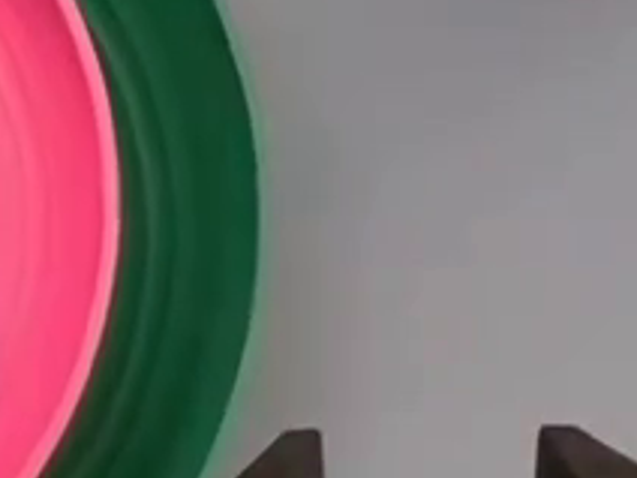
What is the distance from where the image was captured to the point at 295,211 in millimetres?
265

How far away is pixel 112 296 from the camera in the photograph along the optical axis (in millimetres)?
218

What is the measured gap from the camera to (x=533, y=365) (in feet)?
0.901

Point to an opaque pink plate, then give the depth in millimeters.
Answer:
(34,145), 212 millimeters

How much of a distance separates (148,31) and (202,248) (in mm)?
53

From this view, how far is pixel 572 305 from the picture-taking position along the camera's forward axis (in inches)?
11.10

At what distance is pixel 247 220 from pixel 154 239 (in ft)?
0.073

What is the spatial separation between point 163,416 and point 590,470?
144 millimetres

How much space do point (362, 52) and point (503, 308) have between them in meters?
0.082

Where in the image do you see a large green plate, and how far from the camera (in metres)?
(184, 178), 0.236 metres

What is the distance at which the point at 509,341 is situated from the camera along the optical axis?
10.80 inches

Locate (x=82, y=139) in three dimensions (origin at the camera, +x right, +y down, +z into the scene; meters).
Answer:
(-0.050, -0.021, 0.212)

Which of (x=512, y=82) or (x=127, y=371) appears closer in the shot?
(x=127, y=371)

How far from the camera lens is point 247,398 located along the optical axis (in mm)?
249

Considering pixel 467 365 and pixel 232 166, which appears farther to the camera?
pixel 467 365

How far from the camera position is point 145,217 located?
0.754 feet

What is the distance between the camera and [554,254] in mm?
284

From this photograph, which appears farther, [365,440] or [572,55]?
[572,55]

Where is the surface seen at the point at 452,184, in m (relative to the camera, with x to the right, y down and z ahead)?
(0.038, -0.015, 0.280)
